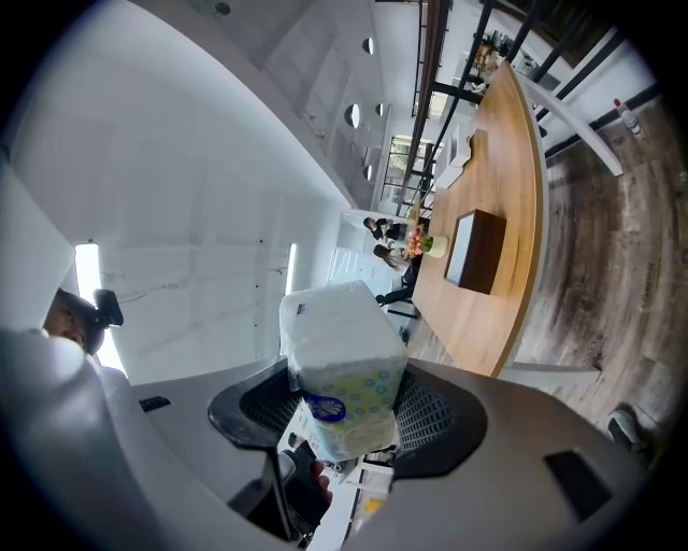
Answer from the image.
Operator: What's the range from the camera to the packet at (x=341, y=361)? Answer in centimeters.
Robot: 7.1 centimeters
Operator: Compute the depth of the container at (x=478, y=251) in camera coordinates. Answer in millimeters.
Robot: 319 millimeters
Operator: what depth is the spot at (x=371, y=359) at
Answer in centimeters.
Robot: 7.0 centimeters
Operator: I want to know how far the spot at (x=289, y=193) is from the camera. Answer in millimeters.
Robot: 3508 millimeters
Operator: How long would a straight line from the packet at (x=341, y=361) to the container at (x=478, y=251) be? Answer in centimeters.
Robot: 41.9 centimeters
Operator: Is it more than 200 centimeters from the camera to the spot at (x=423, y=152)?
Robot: yep
